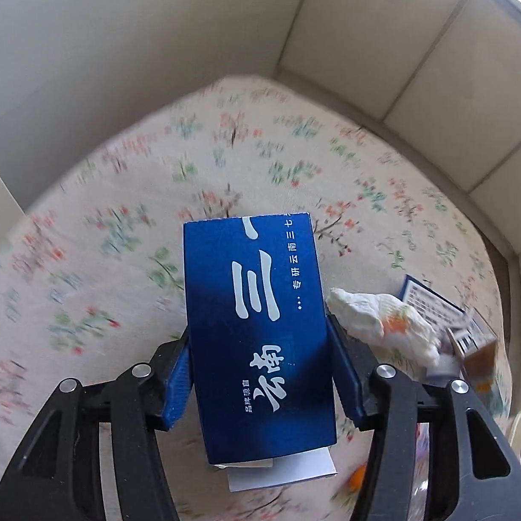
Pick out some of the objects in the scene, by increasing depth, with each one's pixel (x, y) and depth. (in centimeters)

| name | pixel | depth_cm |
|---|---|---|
| small open box | [475, 345] | 14.2 |
| crumpled white tissue | [383, 320] | 16.4 |

